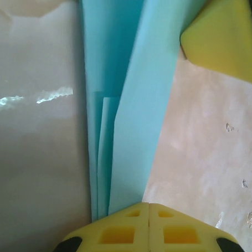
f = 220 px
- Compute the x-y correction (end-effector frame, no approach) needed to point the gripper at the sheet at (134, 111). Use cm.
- left 0.5 cm, up 4.5 cm
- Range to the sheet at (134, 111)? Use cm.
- about 7.8 cm
